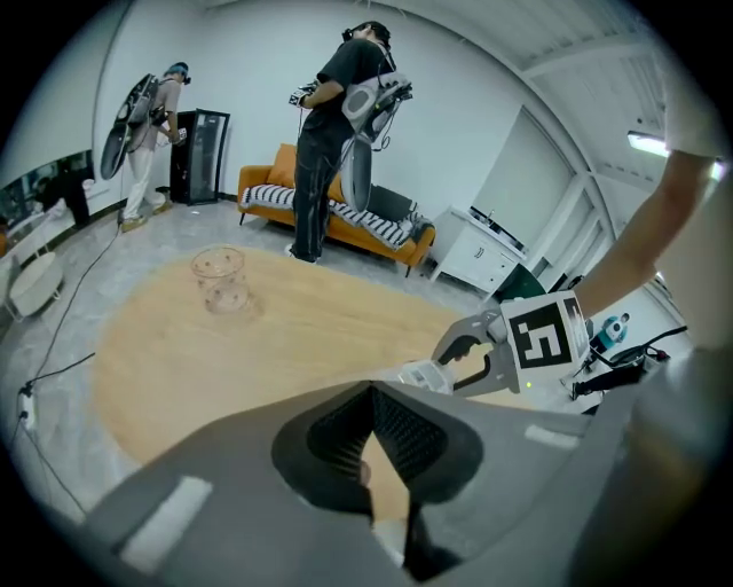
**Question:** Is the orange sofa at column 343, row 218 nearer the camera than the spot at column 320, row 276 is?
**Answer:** no

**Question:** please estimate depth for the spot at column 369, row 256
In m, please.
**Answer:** 1.751 m

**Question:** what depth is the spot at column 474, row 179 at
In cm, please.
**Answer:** 159.1 cm

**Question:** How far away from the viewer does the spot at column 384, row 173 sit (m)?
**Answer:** 1.612 m

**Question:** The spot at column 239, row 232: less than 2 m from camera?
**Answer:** yes

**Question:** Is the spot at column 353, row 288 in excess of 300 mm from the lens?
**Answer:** yes

